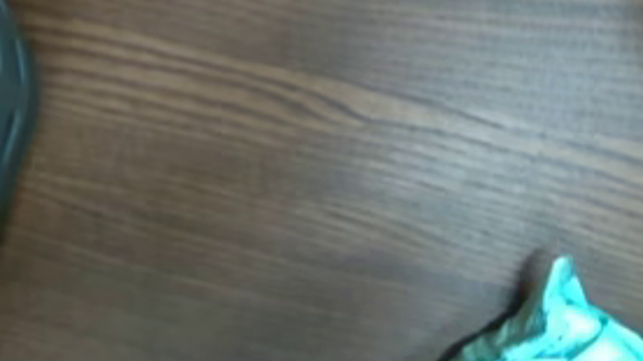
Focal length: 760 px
Q1. Can you measure pixel (371, 241) to pixel (301, 269), in millimeters? Tell me briefly.
A1. About 33 millimetres apart.

Q2. Can you tell how far pixel (604, 129) is from the camera, in millimeters? Answer in a sentence.
A2. It's roughly 323 millimetres from the lens.

Q3. From where this photo was taken, how far away is pixel (33, 164), in millimeters? Answer in a sentence.
A3. Its depth is about 338 millimetres.

Q4. Checking: how far is pixel (33, 164) from pixel (525, 110), in millimeters? Answer in a sentence.
A4. The distance is about 214 millimetres.

Q5. Given 600 millimetres, is pixel (371, 241) nearer the camera than that? Return a boolean.
A5. True

Q6. Find the depth of pixel (301, 269). Measure in millimeters. Answer in a sentence.
A6. The camera is 332 millimetres from pixel (301, 269).

Q7. Pixel (187, 29) — depth, in millimeters? Answer in a sentence.
A7. I'd estimate 333 millimetres.

